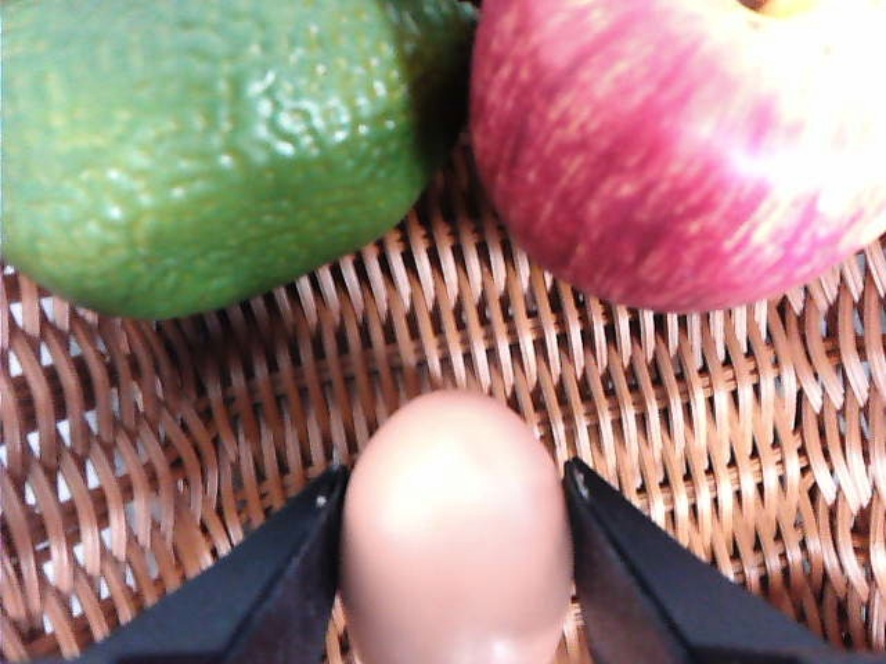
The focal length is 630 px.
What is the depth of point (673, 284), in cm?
8.6
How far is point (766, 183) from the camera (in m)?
0.072
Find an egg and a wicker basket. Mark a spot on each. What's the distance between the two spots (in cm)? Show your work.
Egg: pixel (457, 547), depth ≈ 9.9 cm
Wicker basket: pixel (158, 436), depth ≈ 12.8 cm
Gap across the image ≈ 6.2 cm
Depth gap = 12.8 - 9.9 = 2.9 cm
Straight-line distance = √(gap across the image² + depth gap²) = √(6.2² + 2.9²) = 6.8 cm
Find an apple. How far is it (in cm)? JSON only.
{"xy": [681, 152], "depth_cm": 7.1}
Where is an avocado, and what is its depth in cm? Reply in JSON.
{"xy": [204, 148], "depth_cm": 8.7}
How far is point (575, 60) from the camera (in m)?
0.072
